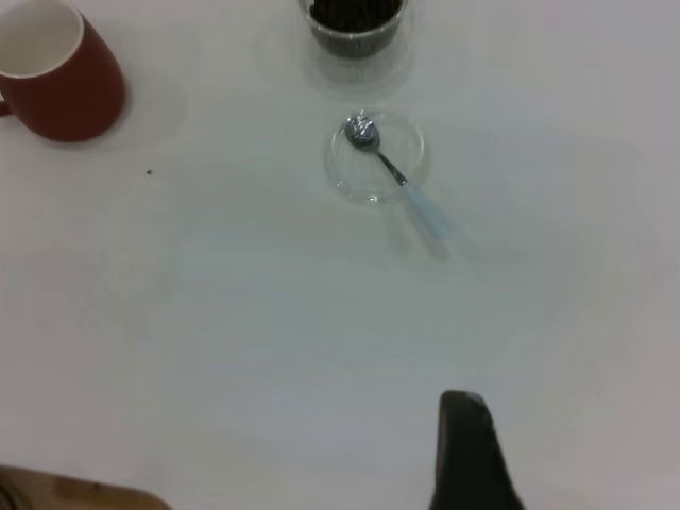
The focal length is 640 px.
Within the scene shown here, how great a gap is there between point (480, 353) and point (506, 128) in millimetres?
190

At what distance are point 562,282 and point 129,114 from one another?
1.225ft

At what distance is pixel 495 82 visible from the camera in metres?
0.544

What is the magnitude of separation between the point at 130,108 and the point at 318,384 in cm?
28.5

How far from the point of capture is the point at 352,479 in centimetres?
42.9

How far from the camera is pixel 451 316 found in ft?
1.536

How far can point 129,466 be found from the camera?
438 mm

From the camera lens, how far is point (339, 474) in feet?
1.412

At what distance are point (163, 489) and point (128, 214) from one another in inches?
8.27

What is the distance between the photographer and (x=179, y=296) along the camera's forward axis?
483 millimetres

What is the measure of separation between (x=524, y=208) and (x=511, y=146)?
0.056 metres

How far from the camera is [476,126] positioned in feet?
1.734

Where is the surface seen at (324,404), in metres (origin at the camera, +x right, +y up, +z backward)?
(-0.007, -0.099, -0.448)

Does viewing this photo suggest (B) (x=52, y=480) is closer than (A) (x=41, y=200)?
Yes

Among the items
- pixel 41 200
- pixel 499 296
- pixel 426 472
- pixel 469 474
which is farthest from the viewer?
pixel 41 200

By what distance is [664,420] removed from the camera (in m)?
0.434

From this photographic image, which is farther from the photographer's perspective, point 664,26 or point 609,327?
point 664,26

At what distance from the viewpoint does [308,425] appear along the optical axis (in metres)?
0.443

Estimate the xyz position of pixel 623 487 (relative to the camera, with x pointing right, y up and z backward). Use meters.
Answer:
(0.186, -0.146, -0.420)

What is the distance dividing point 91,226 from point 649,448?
0.431 metres

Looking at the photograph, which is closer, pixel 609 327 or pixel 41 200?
pixel 609 327

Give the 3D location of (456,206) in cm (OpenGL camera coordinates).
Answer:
(9.4, 4.2, -50.2)

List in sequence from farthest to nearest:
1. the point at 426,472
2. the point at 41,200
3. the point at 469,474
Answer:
the point at 41,200, the point at 426,472, the point at 469,474
